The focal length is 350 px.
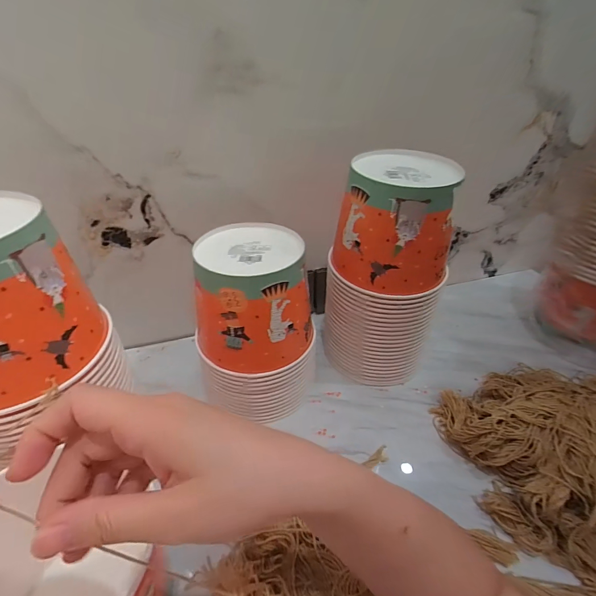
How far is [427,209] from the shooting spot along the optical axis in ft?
1.249

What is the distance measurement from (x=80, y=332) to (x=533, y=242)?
79.6 cm

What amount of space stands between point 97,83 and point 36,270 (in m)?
0.255

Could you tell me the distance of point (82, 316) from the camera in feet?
1.076

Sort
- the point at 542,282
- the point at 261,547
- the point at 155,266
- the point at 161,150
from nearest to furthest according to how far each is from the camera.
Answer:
1. the point at 261,547
2. the point at 161,150
3. the point at 155,266
4. the point at 542,282

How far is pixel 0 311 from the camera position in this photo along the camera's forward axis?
264mm

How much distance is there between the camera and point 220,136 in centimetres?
46.2

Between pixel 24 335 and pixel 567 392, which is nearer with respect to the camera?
pixel 24 335

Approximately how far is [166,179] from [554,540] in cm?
60.7

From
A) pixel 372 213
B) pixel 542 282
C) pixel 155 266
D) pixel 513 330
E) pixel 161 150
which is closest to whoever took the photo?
pixel 372 213

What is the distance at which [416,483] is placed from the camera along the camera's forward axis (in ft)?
1.401

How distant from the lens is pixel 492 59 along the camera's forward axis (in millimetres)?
543

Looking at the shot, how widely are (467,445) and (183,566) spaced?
0.343 meters

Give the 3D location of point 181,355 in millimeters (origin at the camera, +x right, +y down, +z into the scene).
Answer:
(-196, 97, 597)

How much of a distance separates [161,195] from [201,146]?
3.37 inches

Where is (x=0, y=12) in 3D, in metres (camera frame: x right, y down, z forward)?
(-0.291, -0.279, 0.347)

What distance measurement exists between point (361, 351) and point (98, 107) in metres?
0.454

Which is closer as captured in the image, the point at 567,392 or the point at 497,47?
the point at 567,392

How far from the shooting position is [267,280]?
0.373 metres

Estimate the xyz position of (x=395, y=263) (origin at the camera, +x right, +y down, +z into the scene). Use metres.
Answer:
(0.115, -0.041, 0.416)

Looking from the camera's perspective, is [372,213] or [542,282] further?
[542,282]

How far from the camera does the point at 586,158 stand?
1.806ft

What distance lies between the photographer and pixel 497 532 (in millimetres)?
379
